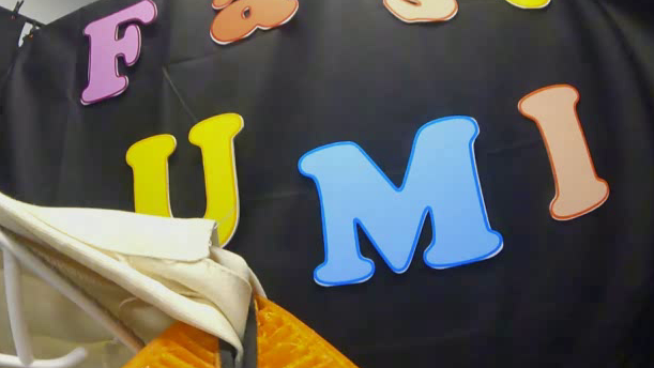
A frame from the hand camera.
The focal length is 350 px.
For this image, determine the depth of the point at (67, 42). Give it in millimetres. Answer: 749 millimetres
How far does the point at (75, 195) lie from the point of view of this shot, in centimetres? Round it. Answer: 66 centimetres
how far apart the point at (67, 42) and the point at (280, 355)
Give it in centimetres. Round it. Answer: 116 centimetres
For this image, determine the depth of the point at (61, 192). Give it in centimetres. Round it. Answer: 66 centimetres
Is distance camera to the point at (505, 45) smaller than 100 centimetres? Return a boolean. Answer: True
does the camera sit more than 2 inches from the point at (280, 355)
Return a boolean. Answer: True
